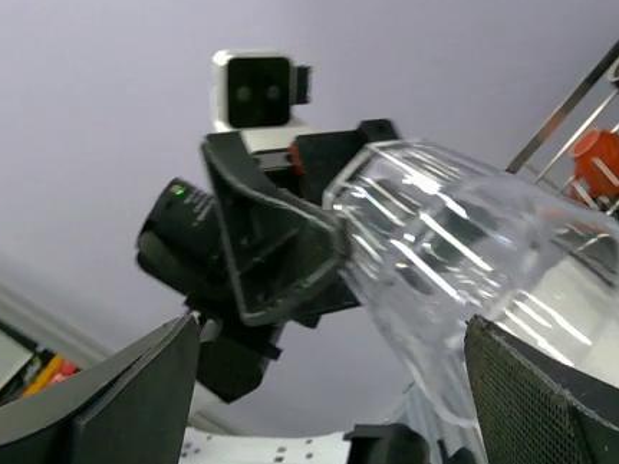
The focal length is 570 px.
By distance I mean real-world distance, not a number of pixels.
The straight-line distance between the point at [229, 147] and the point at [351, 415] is 0.653 m.
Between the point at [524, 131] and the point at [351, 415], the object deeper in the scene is the point at [351, 415].
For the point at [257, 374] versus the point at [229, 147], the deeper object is the point at [257, 374].
